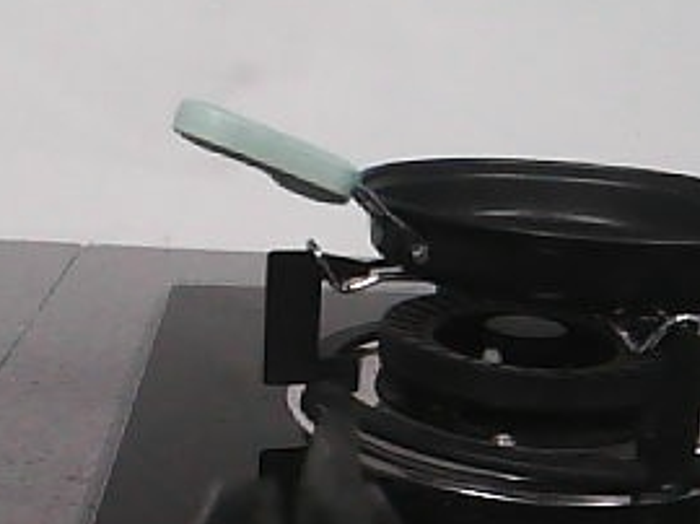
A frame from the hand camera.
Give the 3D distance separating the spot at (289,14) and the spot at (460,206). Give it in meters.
Approx. 0.230 meters.
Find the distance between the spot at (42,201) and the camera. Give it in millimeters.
Approx. 740 millimeters.
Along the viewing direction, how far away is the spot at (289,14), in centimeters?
Approx. 71.8 centimeters.
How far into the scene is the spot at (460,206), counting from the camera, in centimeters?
Approx. 53.7 centimeters.
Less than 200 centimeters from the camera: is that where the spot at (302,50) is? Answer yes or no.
Yes.
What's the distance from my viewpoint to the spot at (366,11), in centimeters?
Approx. 72.0 centimeters.
